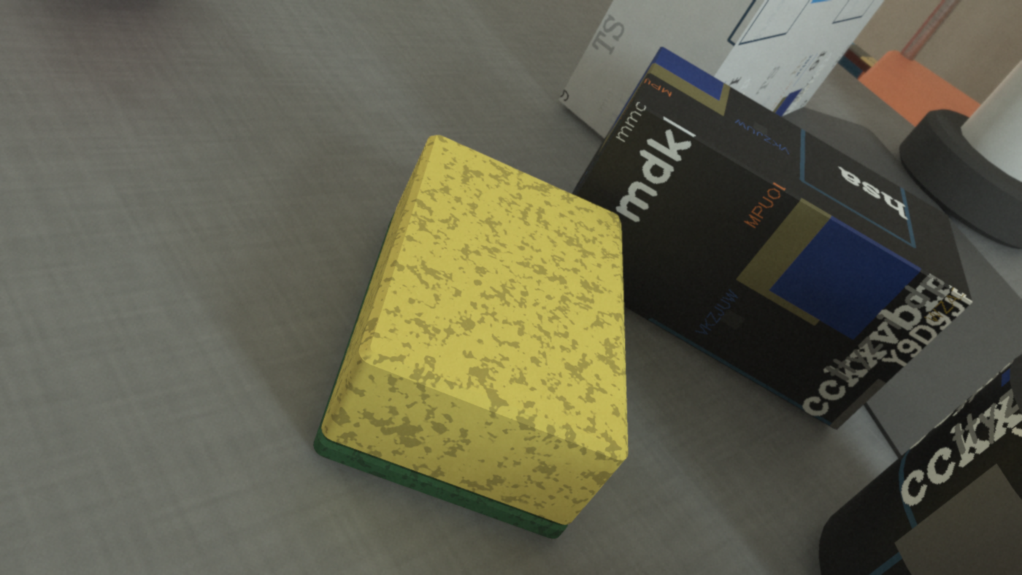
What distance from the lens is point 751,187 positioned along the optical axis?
28.2 cm

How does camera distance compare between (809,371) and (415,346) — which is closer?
(415,346)

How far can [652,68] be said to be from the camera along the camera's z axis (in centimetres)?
30.6

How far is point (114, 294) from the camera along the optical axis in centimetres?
22.7

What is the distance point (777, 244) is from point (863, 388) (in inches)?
2.55

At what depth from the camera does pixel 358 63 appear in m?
0.368

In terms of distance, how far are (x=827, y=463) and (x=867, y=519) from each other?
6.1 cm

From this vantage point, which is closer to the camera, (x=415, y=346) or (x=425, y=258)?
(x=415, y=346)

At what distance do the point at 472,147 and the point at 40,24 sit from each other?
0.523 ft

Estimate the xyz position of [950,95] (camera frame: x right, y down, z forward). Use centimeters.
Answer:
(75.7, -33.0, 150.9)

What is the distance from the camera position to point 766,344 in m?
0.311

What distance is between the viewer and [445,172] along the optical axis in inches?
10.35

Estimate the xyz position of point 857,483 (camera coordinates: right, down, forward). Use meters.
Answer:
(0.122, 0.069, 0.308)

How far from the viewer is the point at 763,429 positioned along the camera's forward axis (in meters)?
0.307

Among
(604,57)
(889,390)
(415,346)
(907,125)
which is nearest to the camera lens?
(415,346)

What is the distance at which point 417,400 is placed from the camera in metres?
0.202

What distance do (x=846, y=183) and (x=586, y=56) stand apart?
0.481 ft

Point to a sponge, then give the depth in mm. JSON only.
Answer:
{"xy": [488, 346], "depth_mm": 215}
